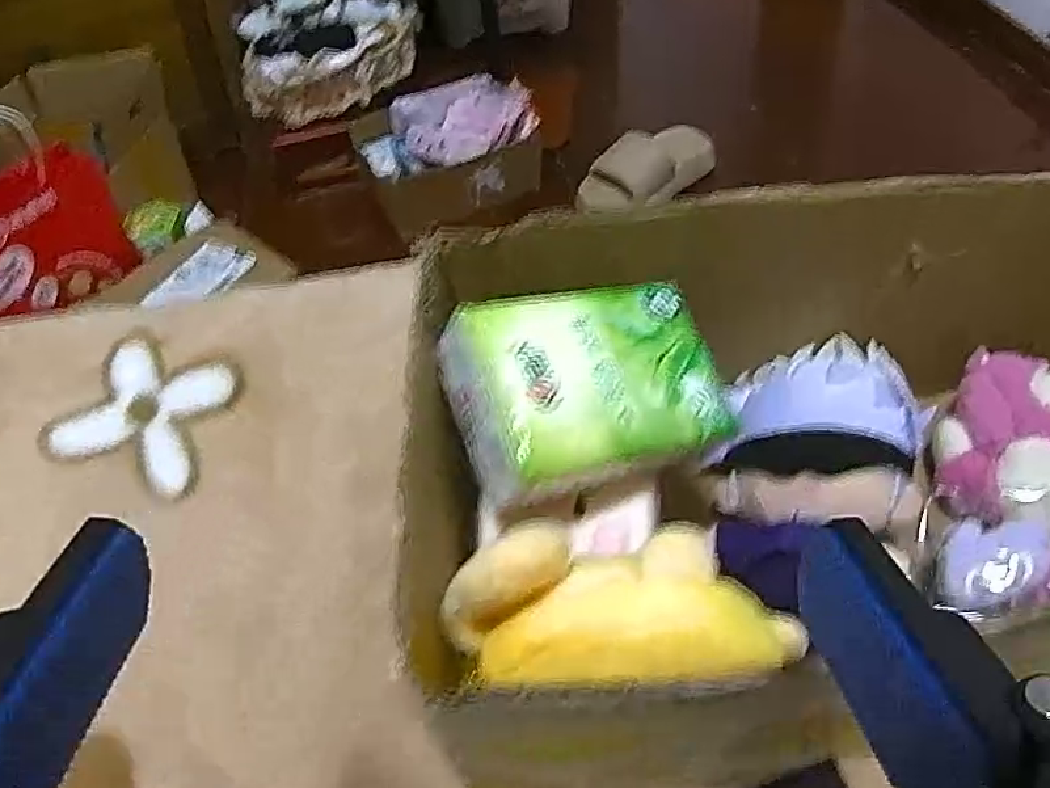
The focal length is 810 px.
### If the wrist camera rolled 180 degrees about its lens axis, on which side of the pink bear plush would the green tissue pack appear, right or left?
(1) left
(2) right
2

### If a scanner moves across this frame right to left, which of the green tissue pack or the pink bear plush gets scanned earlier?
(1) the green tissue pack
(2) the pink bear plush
2

